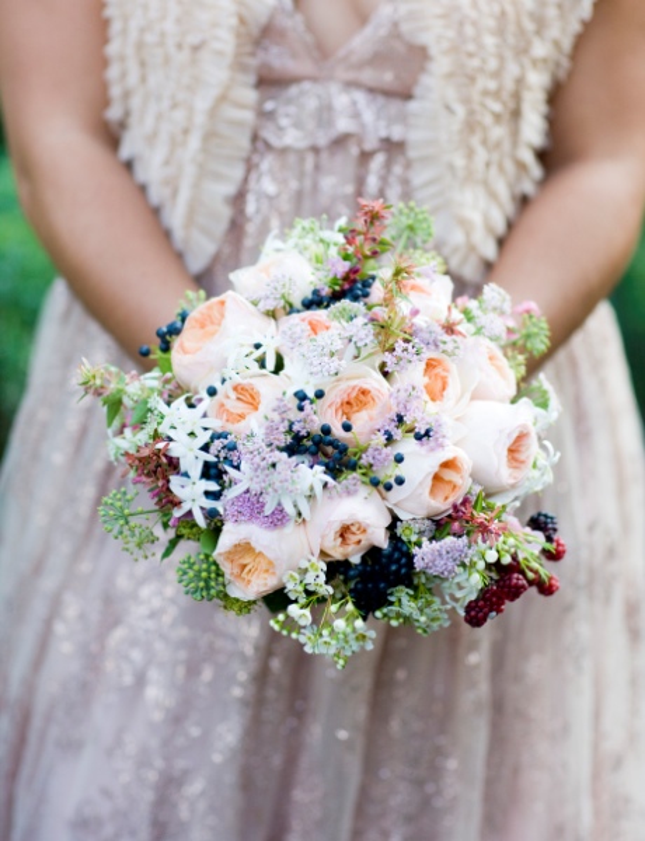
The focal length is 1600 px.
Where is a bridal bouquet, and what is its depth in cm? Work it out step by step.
Location: (341, 438)
Endpoints: (80, 383), (551, 459)
Size in pixels = sqrt((551 - 80)^2 + (459 - 383)^2) = 477 px
Physical size: about 29.7 cm
Distance from the camera = focal length * physical size / size in pixels = 1600 * 29.7 / 477 = 99.6 cm
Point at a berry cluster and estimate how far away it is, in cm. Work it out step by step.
Location: (519, 576)
Endpoints: (471, 625), (557, 522)
Size in pixels = sqrt((557 - 471)^2 + (625 - 522)^2) = 134 px
Physical size: about 8.5 cm
Distance from the camera = focal length * physical size / size in pixels = 1600 * 8.5 / 134 = 101.5 cm
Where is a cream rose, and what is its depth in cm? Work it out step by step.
Location: (216, 338)
Endpoints: (175, 376), (251, 304)
Size in pixels = sqrt((251 - 175)^2 + (376 - 304)^2) = 105 px
Physical size: about 6.7 cm
Distance from the camera = focal length * physical size / size in pixels = 1600 * 6.7 / 105 = 102.1 cm
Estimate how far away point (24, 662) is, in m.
1.383
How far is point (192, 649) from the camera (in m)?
1.321
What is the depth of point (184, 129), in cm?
130.2
